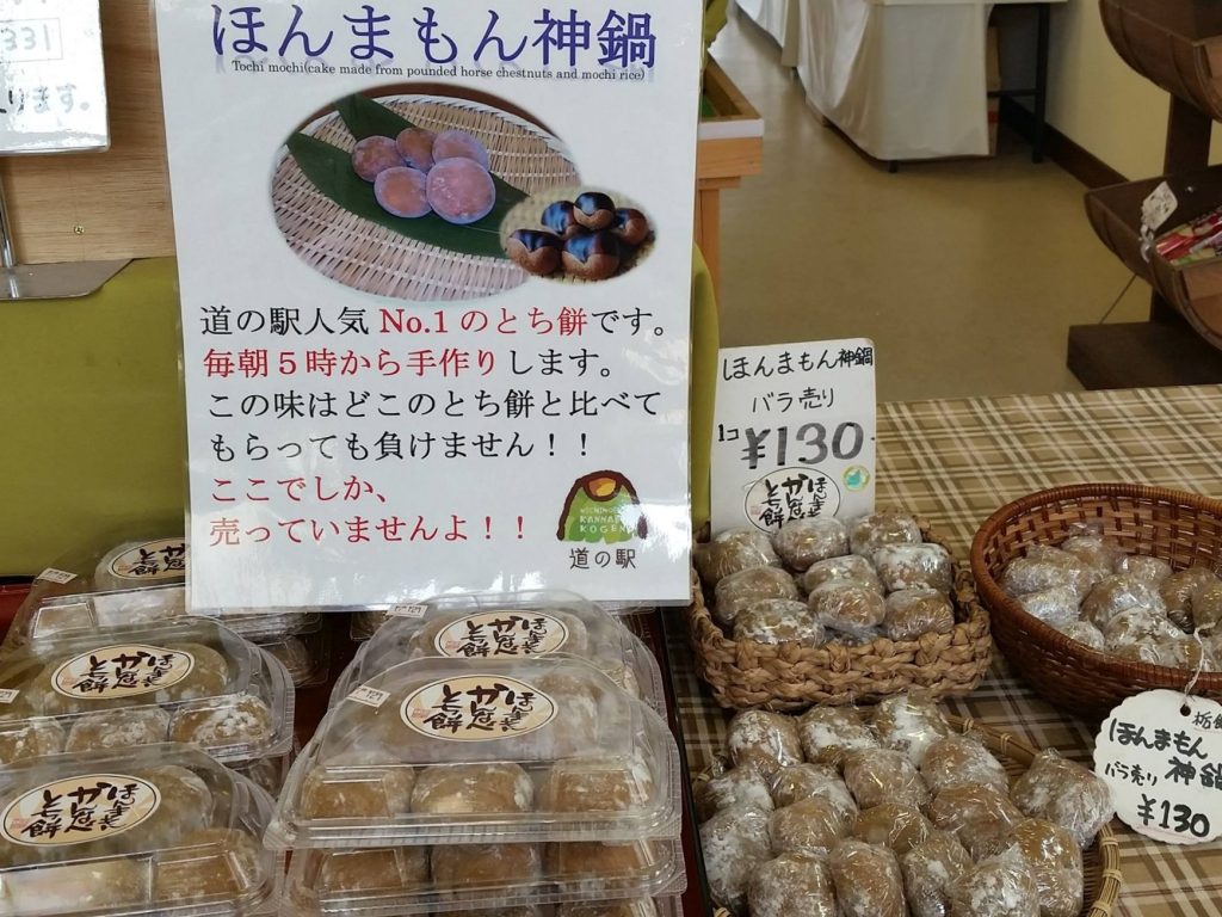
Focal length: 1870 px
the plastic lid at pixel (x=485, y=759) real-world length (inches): 7.7
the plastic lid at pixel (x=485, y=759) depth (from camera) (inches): 37.3
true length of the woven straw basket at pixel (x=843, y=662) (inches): 6.8
